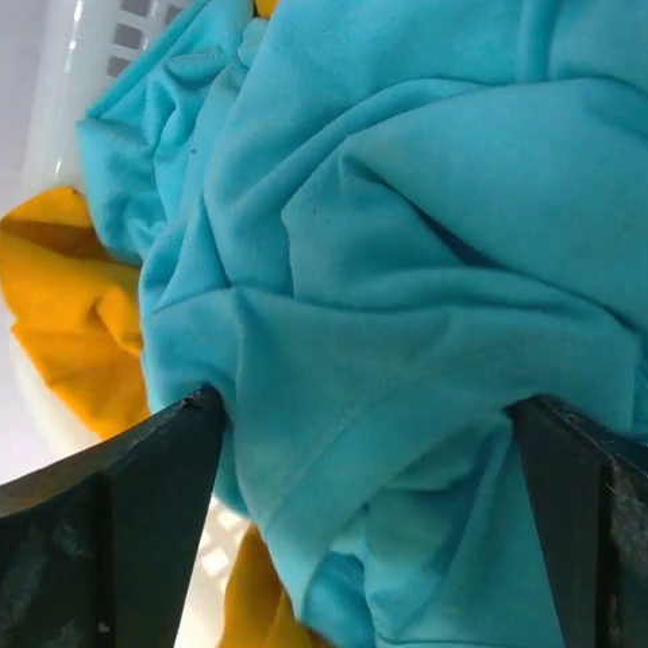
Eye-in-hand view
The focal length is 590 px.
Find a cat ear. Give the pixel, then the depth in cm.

Not in this picture.

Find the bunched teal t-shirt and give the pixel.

<496, 203>

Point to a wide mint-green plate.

No wide mint-green plate in this image.

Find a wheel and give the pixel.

No wheel visible.

